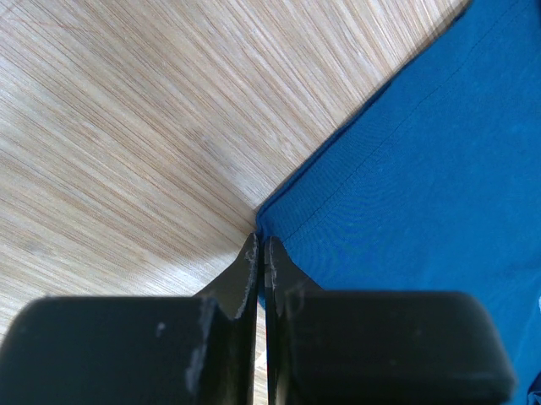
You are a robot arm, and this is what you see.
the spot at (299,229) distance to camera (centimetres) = 16.0
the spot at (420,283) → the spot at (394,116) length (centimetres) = 11.5
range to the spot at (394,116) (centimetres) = 15.7
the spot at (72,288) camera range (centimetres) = 12.8
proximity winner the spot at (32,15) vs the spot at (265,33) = spot at (32,15)
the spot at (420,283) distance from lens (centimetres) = 21.3
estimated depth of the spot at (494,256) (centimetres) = 23.4
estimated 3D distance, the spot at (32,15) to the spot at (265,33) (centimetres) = 7.3
